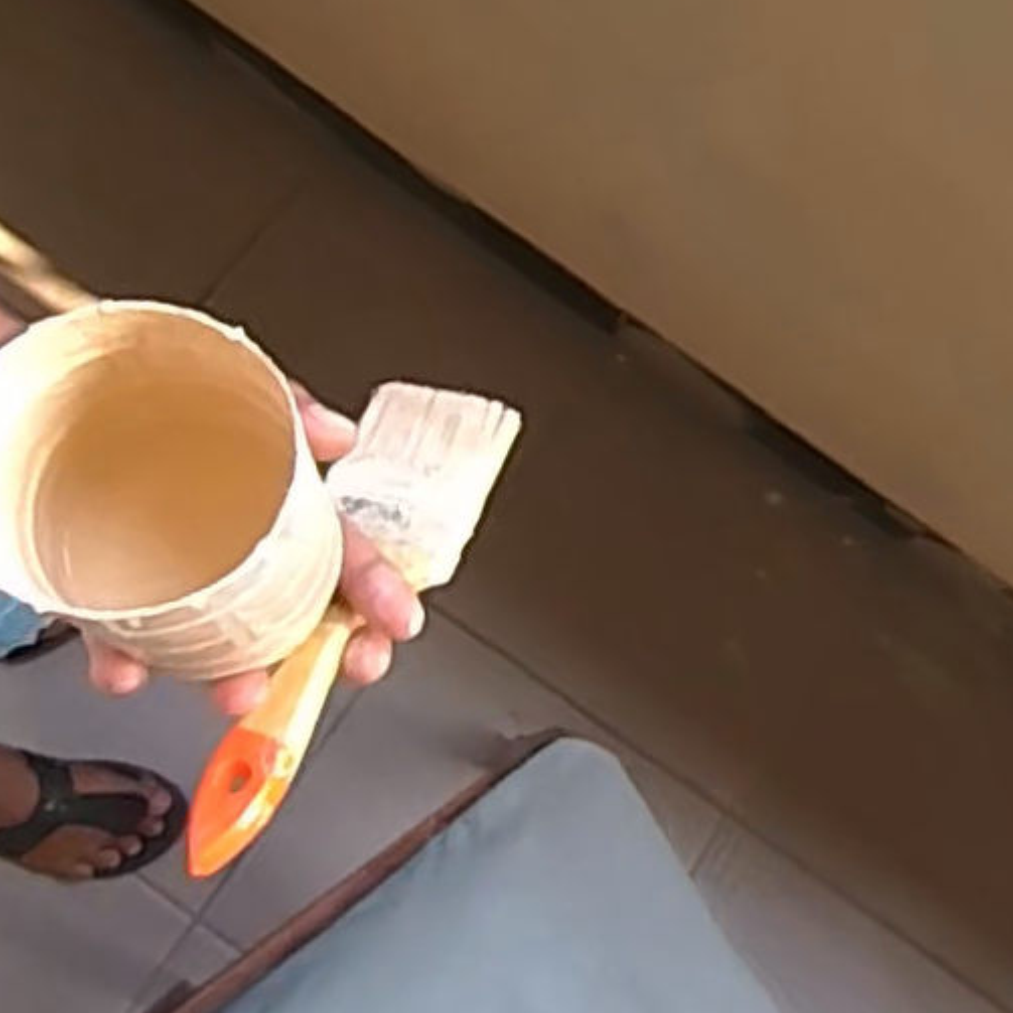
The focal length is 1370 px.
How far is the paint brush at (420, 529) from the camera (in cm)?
49.2
